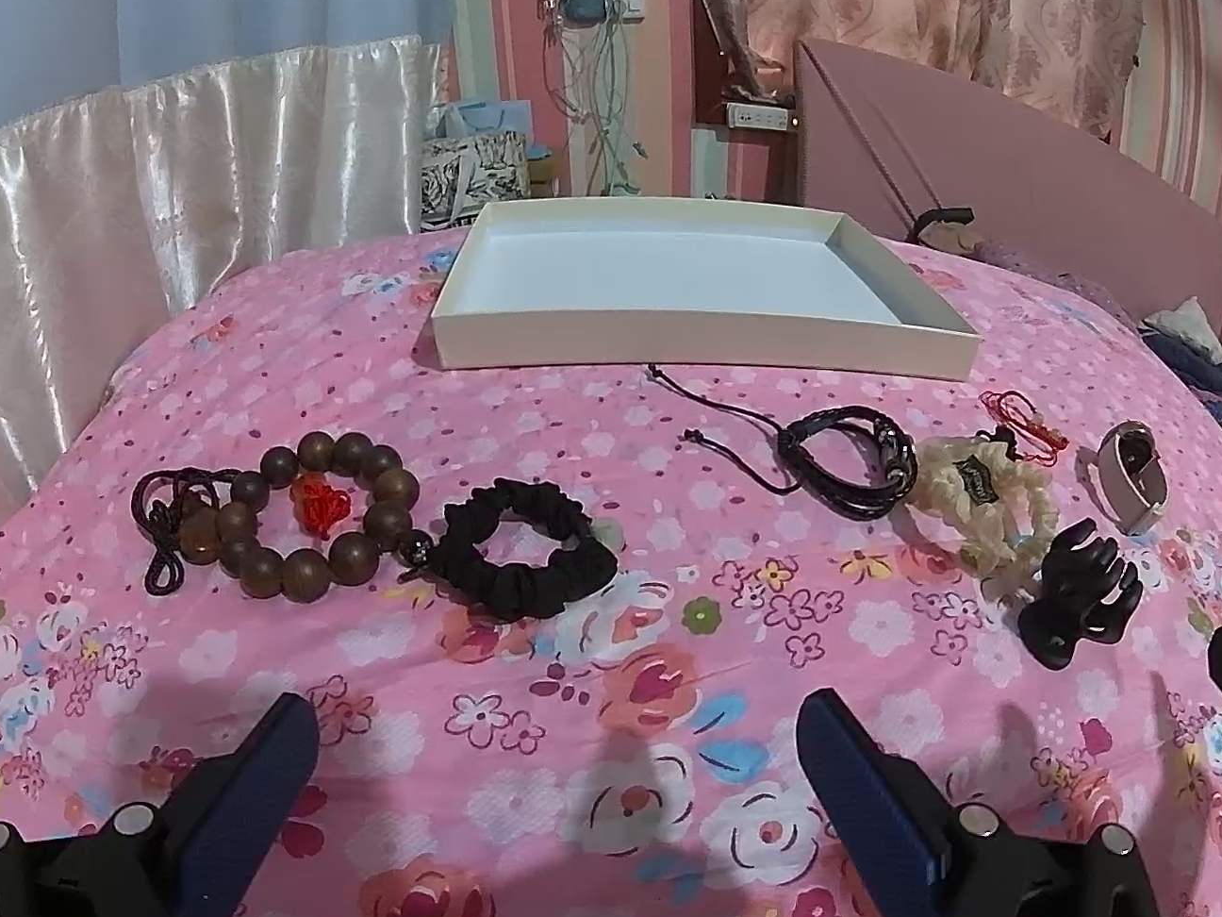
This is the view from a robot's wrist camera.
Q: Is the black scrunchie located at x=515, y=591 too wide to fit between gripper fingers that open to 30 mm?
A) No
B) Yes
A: B
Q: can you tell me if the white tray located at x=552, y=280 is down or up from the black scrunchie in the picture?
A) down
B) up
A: B
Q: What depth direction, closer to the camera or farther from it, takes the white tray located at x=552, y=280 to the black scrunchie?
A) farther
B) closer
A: B
